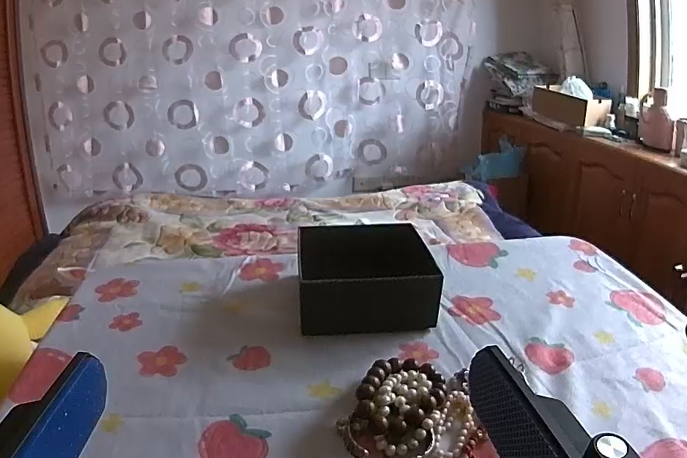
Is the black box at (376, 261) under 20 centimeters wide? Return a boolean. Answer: True
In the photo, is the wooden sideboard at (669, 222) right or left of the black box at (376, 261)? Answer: right
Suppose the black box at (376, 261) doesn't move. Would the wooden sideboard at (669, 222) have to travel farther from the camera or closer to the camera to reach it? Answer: closer
